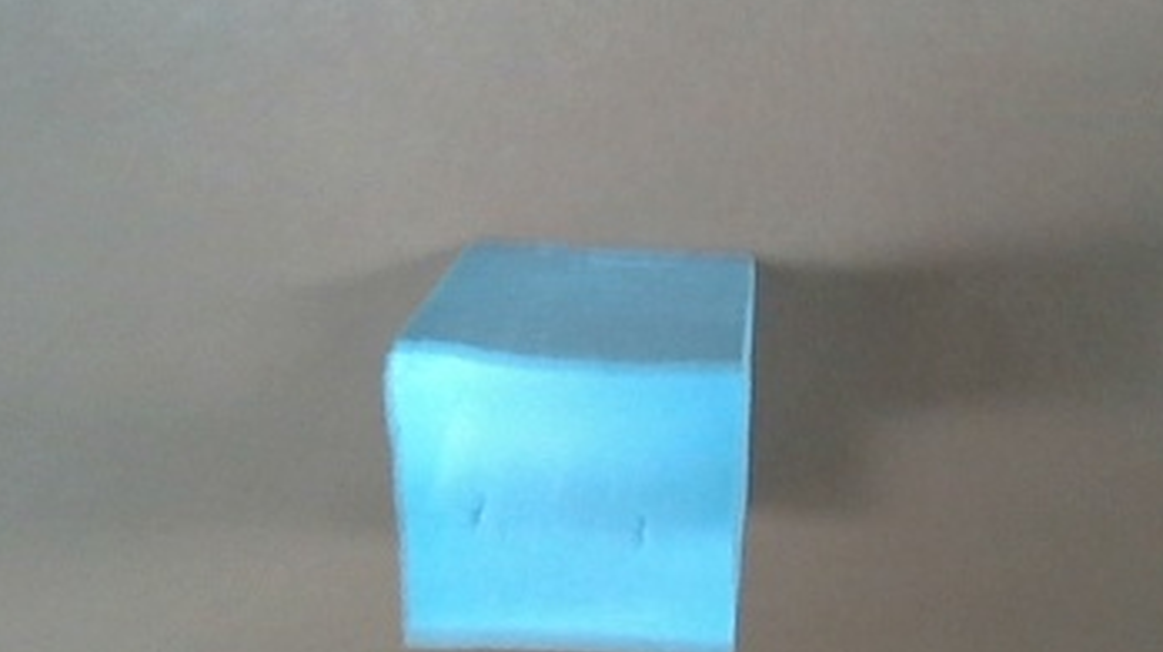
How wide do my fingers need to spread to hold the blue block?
around 60 mm
